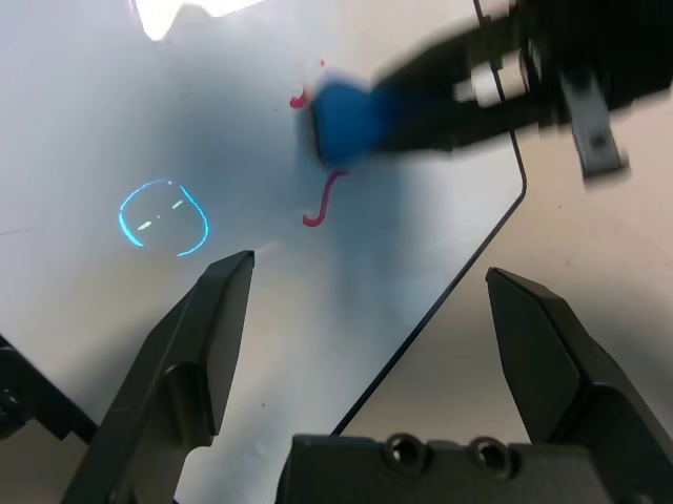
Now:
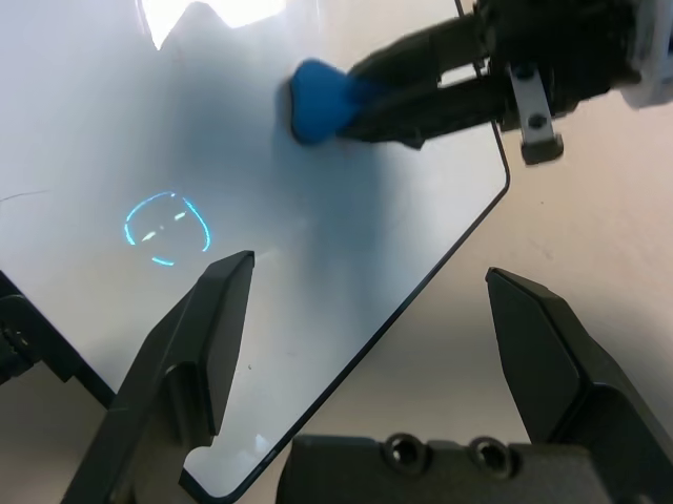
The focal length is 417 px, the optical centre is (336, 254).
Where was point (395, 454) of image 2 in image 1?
on the gripper
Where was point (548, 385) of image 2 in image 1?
on the gripper
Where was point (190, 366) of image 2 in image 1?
on the gripper
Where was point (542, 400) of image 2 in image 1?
on the gripper
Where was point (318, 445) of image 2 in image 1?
on the gripper
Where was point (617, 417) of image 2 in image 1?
on the gripper
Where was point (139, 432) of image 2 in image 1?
on the gripper
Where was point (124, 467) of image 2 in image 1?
on the gripper
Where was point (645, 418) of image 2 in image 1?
on the gripper
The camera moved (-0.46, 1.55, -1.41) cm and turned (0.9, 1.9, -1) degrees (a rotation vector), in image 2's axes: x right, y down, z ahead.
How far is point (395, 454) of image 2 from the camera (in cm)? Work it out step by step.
Same point in image 1: it moves with the camera, so can't triangulate
Depth by eye ≈ 6.0 cm
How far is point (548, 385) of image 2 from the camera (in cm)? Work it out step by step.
Same point in image 1: it moves with the camera, so can't triangulate
Depth by eye ≈ 9.0 cm
